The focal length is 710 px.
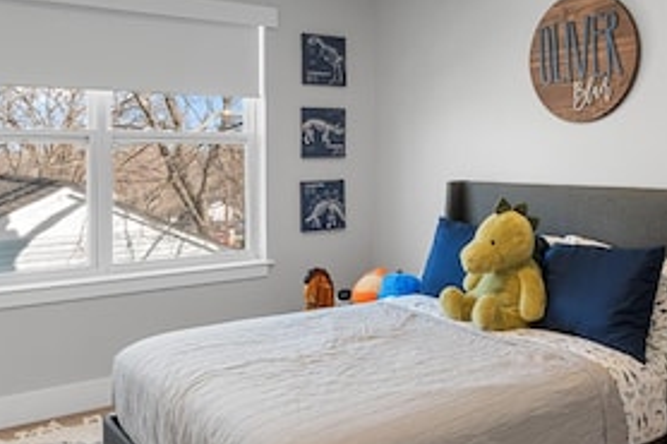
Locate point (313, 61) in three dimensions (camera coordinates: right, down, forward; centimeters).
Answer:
(-12, -100, 428)

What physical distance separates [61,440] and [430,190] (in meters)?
2.29

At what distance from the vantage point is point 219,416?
80.2 inches

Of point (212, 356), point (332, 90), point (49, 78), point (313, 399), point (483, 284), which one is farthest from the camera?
point (332, 90)

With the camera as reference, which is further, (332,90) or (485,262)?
(332,90)

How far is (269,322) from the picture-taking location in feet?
9.74

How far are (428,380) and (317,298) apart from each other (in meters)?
1.94

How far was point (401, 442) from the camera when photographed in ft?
6.16

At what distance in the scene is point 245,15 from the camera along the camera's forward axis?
3984 mm

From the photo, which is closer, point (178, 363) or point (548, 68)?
point (178, 363)

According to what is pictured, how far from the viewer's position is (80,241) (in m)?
3.77

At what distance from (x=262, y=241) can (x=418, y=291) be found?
1.02 metres

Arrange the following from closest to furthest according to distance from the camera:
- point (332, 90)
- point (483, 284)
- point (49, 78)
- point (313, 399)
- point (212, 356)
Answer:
point (313, 399)
point (212, 356)
point (483, 284)
point (49, 78)
point (332, 90)

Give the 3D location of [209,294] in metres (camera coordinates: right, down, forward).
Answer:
(-0.68, 0.39, 4.08)

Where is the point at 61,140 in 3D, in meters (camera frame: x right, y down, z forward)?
(-1.37, -0.43, 3.65)

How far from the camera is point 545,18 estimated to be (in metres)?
3.32

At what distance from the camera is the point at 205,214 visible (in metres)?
4.14

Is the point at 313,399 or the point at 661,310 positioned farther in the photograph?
the point at 661,310

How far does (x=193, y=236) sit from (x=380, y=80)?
5.07ft

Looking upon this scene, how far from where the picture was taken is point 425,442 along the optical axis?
1.91 meters

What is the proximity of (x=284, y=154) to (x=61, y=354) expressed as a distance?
160 cm

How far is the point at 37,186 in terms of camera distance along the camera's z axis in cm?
365

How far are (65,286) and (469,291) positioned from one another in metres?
2.00
